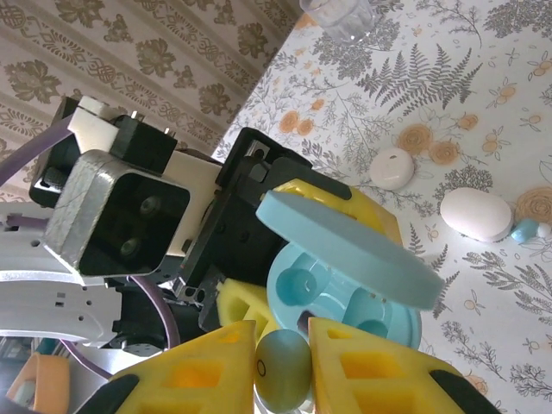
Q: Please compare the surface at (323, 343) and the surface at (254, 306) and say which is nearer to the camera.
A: The surface at (323, 343).
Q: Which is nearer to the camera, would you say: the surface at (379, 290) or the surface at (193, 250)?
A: The surface at (379, 290).
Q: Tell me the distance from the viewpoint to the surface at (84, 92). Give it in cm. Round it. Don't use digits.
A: Fifty-seven centimetres.
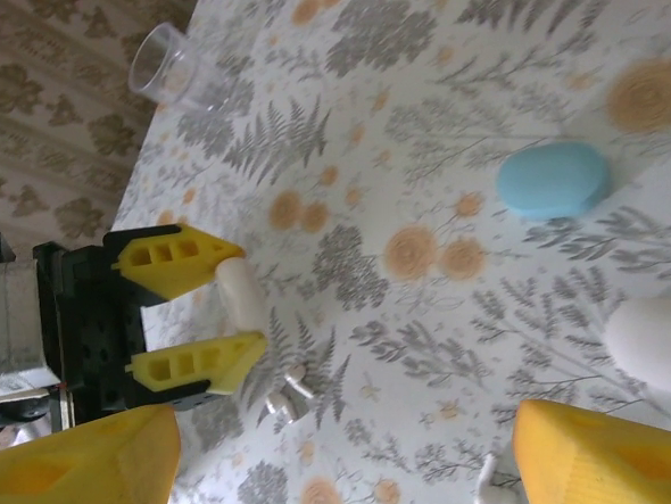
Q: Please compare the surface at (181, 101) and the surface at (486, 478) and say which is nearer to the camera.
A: The surface at (486, 478).
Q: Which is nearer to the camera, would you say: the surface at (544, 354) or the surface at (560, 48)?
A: The surface at (544, 354).
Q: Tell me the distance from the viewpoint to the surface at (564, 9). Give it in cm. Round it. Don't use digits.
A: Thirty centimetres.
